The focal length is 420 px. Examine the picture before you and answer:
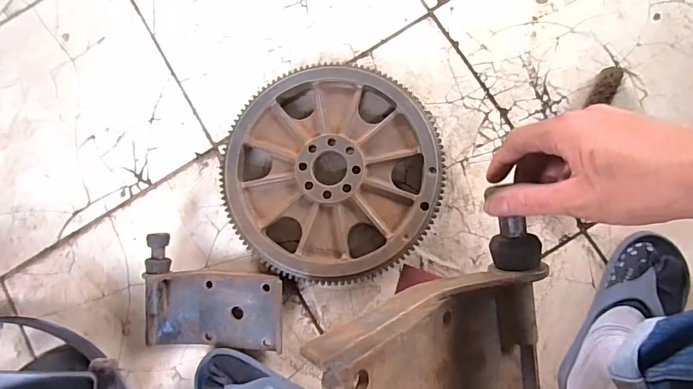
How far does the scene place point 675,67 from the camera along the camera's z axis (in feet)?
2.05

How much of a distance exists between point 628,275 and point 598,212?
400 millimetres

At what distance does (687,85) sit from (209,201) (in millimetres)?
740

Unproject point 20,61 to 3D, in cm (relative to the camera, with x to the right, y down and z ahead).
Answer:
(-55.1, -22.5, 71.3)

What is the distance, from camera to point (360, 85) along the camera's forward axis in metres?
0.62

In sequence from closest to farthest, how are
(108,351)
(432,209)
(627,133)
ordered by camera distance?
(627,133) < (432,209) < (108,351)

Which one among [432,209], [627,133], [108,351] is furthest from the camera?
[108,351]

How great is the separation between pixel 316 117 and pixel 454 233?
0.879 ft

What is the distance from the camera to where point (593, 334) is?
1.743 feet

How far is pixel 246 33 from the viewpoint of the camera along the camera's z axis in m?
0.69

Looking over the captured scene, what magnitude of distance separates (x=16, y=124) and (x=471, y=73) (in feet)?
2.47

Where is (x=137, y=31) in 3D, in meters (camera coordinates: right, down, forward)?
(-0.352, -0.274, 0.710)

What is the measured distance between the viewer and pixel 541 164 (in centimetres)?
31.1

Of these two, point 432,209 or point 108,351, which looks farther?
point 108,351

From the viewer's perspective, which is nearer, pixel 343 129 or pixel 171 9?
pixel 343 129

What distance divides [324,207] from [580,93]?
0.42 metres

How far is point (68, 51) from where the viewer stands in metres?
0.71

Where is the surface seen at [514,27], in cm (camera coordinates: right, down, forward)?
(26.1, -25.9, 65.3)

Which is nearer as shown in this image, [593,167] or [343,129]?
[593,167]

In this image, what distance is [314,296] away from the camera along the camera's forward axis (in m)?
0.63

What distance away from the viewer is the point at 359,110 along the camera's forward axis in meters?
0.65

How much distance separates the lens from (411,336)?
0.797 feet

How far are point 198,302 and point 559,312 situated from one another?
0.52 meters
